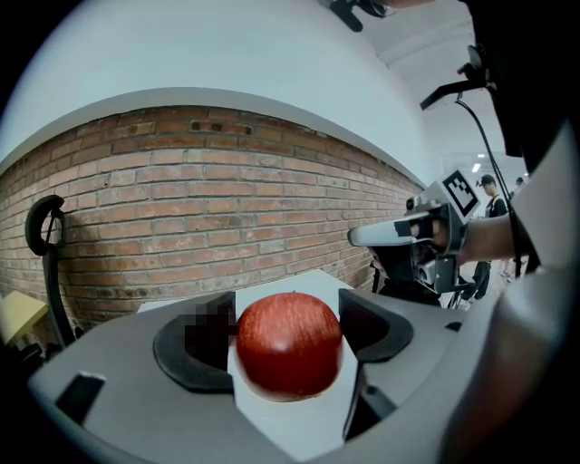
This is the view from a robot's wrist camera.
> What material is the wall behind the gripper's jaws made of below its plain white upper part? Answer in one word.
Brick
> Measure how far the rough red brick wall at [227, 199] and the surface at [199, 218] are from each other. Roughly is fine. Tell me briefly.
The rough red brick wall at [227, 199] and the surface at [199, 218] are 113 millimetres apart.
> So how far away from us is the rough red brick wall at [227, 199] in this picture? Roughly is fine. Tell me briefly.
The range from the camera to the rough red brick wall at [227, 199] is 446 millimetres.
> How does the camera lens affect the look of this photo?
The wide fisheye lens makes straight lines look curved and leaves the corners dark.
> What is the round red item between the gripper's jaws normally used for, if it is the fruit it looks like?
It looks like an apple, which is normally eaten as food.
